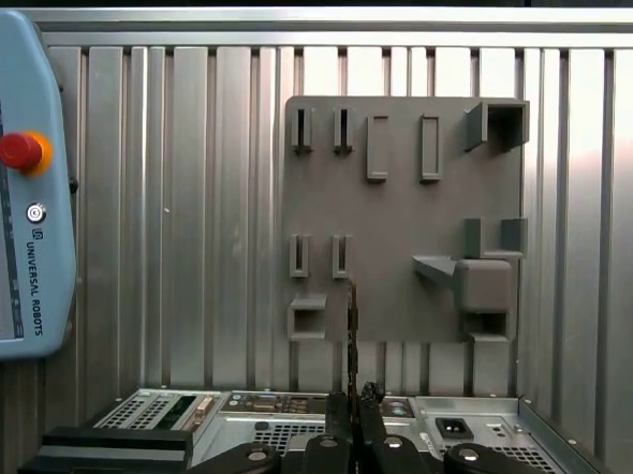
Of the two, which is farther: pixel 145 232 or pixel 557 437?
pixel 145 232

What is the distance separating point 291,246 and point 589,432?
12.50 inches

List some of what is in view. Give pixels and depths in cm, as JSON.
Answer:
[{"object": "pale blue teach pendant", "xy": [31, 295], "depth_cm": 35.6}]

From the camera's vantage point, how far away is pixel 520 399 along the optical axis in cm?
36.7

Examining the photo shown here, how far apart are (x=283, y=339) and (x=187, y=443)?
14.1cm

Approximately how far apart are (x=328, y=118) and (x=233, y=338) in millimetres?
215

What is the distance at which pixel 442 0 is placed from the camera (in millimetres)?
1174

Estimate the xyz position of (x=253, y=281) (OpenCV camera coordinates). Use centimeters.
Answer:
(-5.7, 4.0, 38.7)

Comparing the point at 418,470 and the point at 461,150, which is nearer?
the point at 418,470

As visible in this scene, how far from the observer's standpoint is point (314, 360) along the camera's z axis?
386 millimetres

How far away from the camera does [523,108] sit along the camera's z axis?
33.2 cm

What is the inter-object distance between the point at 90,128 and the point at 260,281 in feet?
0.687

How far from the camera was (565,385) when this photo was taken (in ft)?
1.237

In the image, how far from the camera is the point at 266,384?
38.8 centimetres

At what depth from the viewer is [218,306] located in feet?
1.274

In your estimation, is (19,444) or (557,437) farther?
(19,444)

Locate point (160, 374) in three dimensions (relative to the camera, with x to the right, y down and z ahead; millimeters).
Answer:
(-143, 127, 391)

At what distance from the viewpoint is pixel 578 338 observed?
14.80 inches
